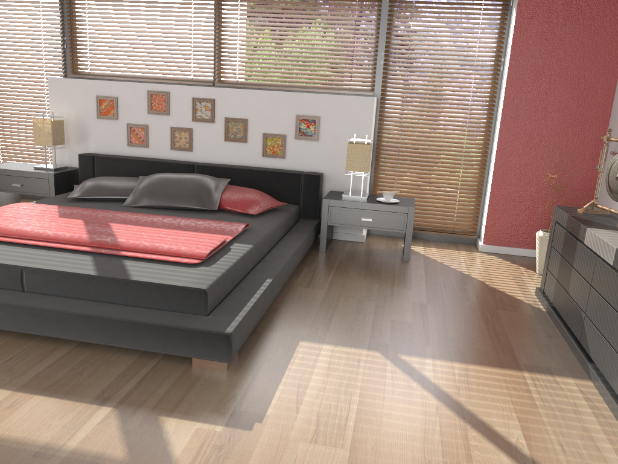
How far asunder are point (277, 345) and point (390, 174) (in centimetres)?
249

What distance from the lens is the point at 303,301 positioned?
3167mm

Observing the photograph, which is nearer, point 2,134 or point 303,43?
point 303,43

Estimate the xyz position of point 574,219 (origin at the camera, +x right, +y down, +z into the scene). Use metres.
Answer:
(1.47, -0.07, 2.96)

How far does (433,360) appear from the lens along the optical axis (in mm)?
2529

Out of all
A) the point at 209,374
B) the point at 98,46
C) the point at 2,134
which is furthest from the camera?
the point at 2,134

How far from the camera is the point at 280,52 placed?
4.67 meters

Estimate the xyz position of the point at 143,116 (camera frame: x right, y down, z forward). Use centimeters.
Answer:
(-145, -101, 467)

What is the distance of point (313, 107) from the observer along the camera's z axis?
4.39 metres

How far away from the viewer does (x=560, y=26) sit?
4.02m

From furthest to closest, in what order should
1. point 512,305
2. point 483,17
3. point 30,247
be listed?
point 483,17
point 512,305
point 30,247

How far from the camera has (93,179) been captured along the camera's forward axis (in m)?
4.17

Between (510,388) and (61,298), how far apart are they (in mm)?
2079

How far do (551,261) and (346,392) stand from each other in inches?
71.0

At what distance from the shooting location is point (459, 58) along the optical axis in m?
4.37

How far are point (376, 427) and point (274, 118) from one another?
304 centimetres

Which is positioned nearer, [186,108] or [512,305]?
[512,305]

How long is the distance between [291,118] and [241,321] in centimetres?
246

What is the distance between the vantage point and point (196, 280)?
2499 millimetres

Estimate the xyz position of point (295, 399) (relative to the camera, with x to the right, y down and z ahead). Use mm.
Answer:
(-54, 667, 2138)

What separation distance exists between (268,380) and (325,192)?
2.49 metres

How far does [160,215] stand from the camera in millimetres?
3524

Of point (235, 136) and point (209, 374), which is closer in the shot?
point (209, 374)
